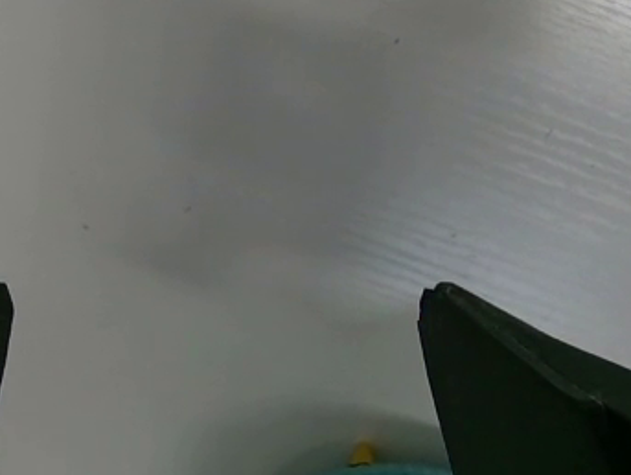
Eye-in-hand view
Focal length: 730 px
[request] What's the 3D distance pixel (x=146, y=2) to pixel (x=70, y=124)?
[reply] 52 mm
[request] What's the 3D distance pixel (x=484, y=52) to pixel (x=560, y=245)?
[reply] 65 mm
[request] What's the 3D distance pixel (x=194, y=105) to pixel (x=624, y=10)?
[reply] 128 mm
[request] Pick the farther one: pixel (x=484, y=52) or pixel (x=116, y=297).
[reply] Pixel (x=116, y=297)
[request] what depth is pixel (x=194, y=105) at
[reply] 233 mm
